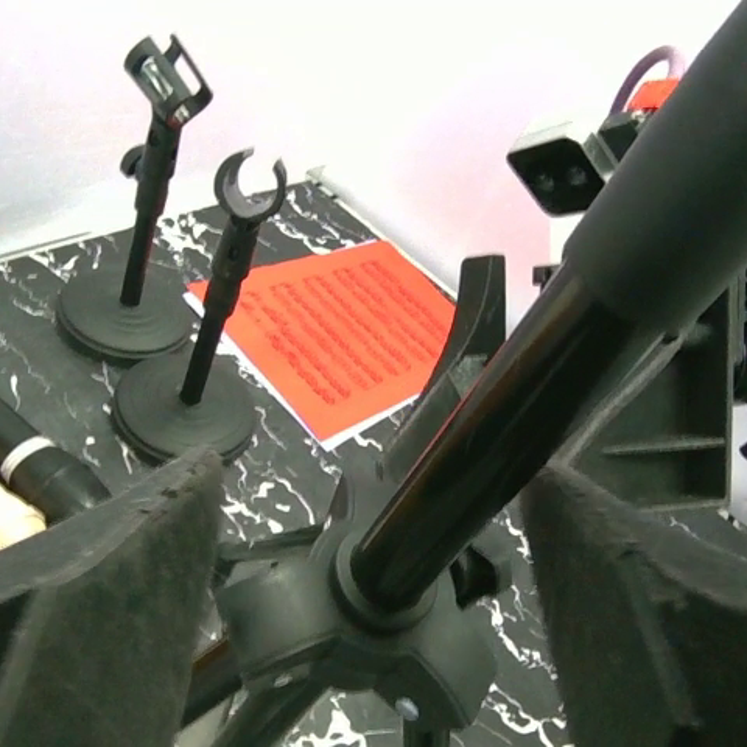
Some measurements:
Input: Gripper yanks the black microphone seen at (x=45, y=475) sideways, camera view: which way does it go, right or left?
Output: Right.
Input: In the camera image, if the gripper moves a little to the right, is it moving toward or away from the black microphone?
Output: Away from.
